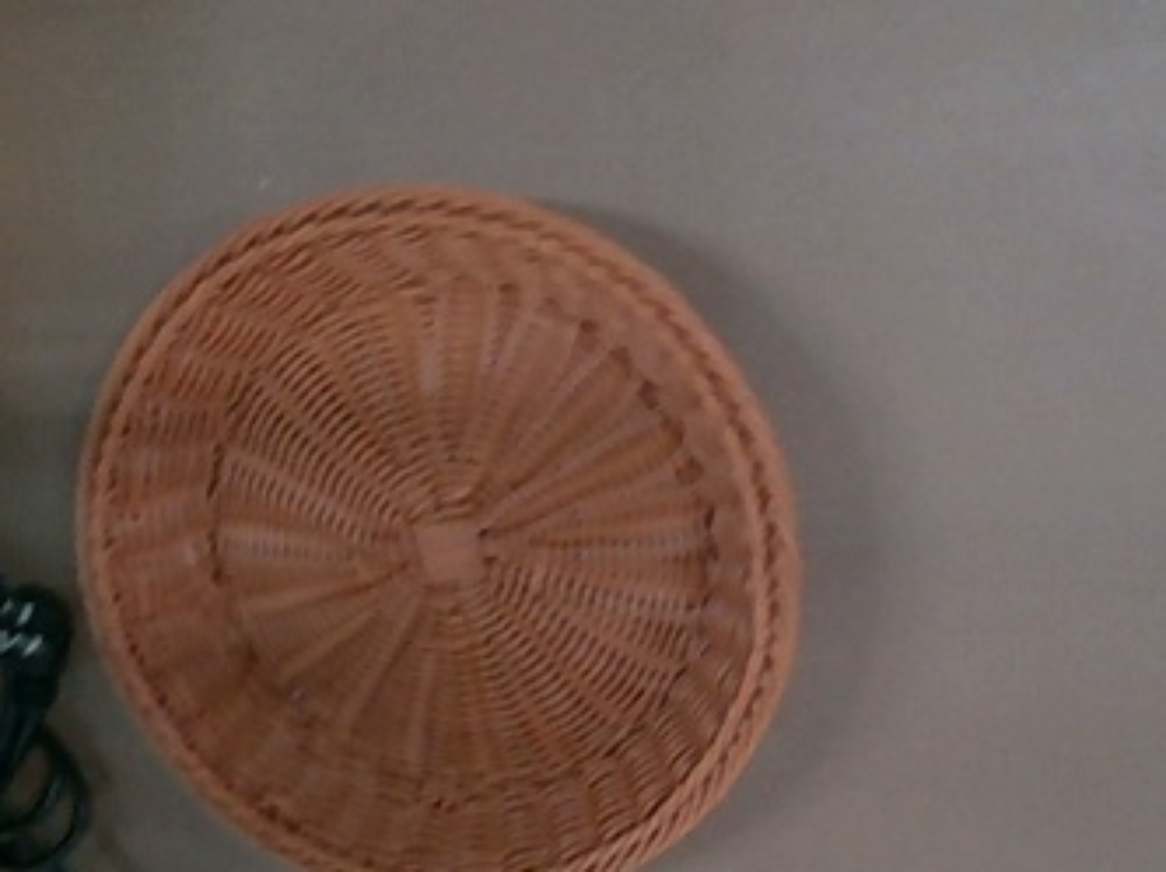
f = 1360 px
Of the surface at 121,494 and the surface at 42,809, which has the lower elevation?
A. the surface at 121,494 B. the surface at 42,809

B

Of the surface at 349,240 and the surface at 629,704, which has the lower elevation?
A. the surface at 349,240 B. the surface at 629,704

B

